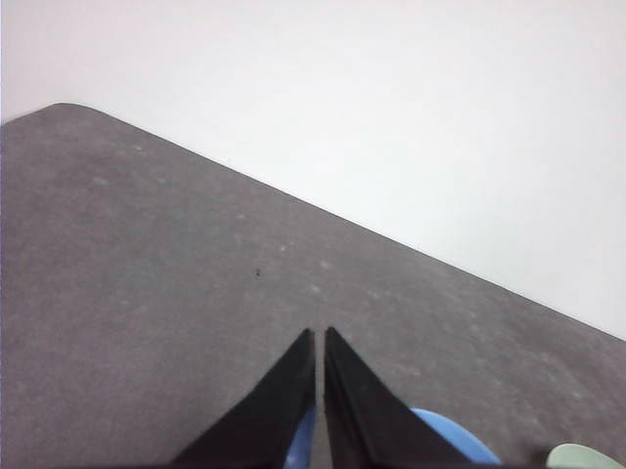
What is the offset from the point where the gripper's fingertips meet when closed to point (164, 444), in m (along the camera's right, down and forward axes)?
(-0.105, 0.110, 0.174)

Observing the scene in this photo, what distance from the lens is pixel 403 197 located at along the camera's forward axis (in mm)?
785

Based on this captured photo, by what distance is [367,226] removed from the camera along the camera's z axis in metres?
0.809

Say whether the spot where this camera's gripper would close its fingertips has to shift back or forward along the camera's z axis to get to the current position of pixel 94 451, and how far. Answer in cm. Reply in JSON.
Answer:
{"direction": "forward", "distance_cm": 14.9}

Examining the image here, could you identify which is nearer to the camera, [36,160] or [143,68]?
[36,160]

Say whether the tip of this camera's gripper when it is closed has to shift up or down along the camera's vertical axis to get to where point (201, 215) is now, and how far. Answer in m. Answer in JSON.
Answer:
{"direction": "up", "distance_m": 0.055}

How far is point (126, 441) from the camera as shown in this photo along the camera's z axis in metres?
0.287

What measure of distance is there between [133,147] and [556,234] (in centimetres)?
74.5

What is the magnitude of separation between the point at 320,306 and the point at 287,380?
1.435ft

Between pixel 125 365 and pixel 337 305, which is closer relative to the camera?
pixel 125 365

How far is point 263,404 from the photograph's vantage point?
83 mm

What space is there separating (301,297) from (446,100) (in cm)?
40.5

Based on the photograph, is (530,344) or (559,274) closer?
(530,344)

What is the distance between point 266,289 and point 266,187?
296 mm

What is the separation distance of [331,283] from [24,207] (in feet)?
1.139

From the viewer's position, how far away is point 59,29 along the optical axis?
63.1cm

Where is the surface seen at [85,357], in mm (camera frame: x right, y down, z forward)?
(-170, 89, 324)

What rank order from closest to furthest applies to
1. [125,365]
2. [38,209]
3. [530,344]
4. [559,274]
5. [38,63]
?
[125,365], [38,209], [38,63], [530,344], [559,274]

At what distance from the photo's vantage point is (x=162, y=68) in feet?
2.176

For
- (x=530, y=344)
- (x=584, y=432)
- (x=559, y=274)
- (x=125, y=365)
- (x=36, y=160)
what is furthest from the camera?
(x=559, y=274)

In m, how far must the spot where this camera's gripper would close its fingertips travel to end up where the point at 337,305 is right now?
0.427

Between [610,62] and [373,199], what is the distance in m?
0.420

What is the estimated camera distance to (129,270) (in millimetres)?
423

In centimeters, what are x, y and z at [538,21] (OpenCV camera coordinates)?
(31.8, -31.2, 65.1)

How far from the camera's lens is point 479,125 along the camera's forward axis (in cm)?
72.5

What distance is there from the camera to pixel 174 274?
1.470 ft

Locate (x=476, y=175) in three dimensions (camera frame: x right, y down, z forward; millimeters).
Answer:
(270, -103, 769)
